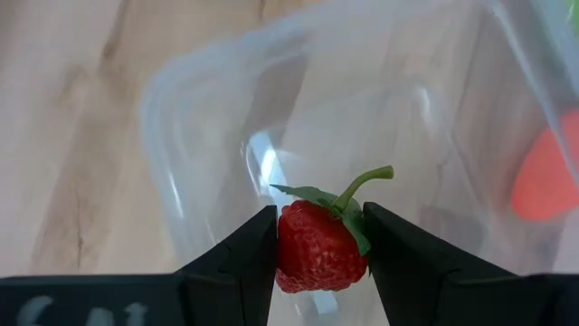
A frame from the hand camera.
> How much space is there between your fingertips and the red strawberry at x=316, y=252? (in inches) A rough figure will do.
1in
